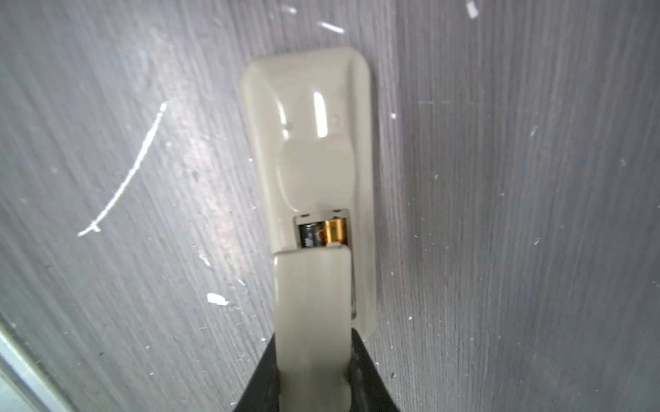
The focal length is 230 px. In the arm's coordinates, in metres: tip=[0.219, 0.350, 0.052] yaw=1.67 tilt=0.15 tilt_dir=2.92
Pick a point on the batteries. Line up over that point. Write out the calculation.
Batteries: pixel (323, 234)
Going straight down, the gripper lands at: (312, 340)
Gap right in the picture ~ 0.006 m
Gap up in the picture ~ 0.038 m
Picture right, in the arm's axes = (cos(yaw), sin(yaw)) = (cos(1.67), sin(1.67)) = (-0.099, 0.995)
Picture up, in the arm's axes = (-sin(yaw), cos(yaw)) = (-0.995, -0.099)
Move = gap right * picture right + gap up * picture up = 0.006 * (-0.099, 0.995) + 0.038 * (-0.995, -0.099) = (-0.038, 0.002) m
Goal = tip + move = (0.219, 0.350) + (-0.038, 0.002) = (0.181, 0.352) m
Distance to move = sqrt((-0.038)**2 + 0.002**2) = 0.038 m
Already lined up (within 0.02 m)? 0.038 >= 0.02, so no
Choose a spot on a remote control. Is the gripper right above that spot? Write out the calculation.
Remote control: pixel (306, 143)
Going straight down, the gripper lands at: (312, 340)
Gap right in the picture ~ -0.001 m
Gap up in the picture ~ 0.071 m
Picture right, in the arm's axes = (cos(yaw), sin(yaw)) = (cos(1.67), sin(1.67)) = (-0.099, 0.995)
Picture up, in the arm's axes = (-sin(yaw), cos(yaw)) = (-0.995, -0.099)
Move = gap right * picture right + gap up * picture up = -0.001 * (-0.099, 0.995) + 0.071 * (-0.995, -0.099) = (-0.071, -0.008) m
Goal = tip + move = (0.219, 0.350) + (-0.071, -0.008) = (0.148, 0.342) m
Distance to move = sqrt((-0.071)**2 + (-0.008)**2) = 0.071 m
Lined up (within 0.02 m)? 0.071 >= 0.02, so no
